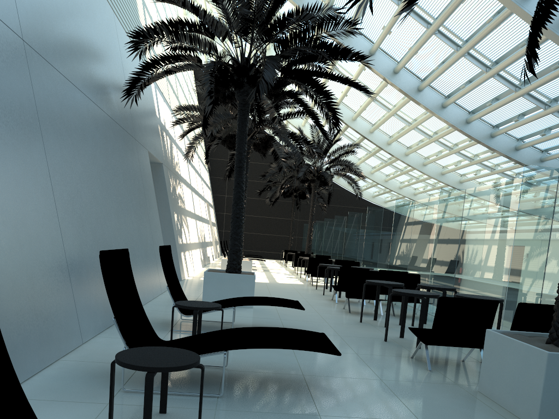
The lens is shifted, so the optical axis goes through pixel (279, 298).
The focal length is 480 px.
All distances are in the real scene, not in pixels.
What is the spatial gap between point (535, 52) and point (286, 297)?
285 inches

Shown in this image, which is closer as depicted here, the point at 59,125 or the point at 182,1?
the point at 59,125

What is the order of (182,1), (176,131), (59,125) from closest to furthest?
(59,125) → (182,1) → (176,131)

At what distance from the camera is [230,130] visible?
535 inches

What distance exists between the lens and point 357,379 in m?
4.88

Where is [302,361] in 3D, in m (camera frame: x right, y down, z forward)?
(0.26, 0.73, 5.44)

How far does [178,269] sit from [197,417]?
407 inches

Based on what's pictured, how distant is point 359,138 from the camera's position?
24268 mm

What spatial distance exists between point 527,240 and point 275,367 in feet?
13.3

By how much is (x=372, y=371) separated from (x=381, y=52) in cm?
1324

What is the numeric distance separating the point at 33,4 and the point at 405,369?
5.94 metres

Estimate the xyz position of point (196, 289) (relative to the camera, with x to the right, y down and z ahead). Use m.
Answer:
(-2.06, -0.21, 11.75)

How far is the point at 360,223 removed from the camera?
58.3 ft

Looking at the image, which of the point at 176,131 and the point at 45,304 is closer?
the point at 45,304

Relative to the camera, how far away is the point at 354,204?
34313mm

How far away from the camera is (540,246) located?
6.60 metres

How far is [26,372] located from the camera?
4.05 metres

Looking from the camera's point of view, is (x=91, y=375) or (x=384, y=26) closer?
(x=91, y=375)

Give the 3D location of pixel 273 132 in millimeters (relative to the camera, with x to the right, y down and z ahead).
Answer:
(-180, -5179, 14914)

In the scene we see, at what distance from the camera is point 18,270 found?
4.17 m

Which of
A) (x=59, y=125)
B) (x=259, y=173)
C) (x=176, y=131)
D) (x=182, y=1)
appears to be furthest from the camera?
(x=259, y=173)

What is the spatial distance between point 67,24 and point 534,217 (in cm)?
695

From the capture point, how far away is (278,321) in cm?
804
